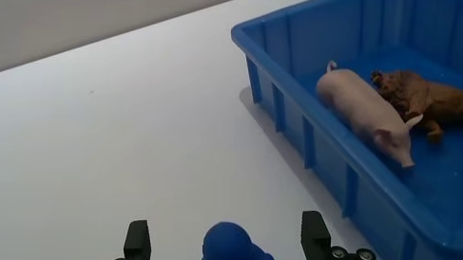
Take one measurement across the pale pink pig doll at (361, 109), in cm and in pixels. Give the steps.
Real size ≈ 7.4 cm
Endpoints: (318, 81), (410, 140)
Apparent size = √((410 - 318)² + (140 - 81)²) = 109 px
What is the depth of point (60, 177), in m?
0.32
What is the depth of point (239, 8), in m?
0.53
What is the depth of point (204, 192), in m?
0.28
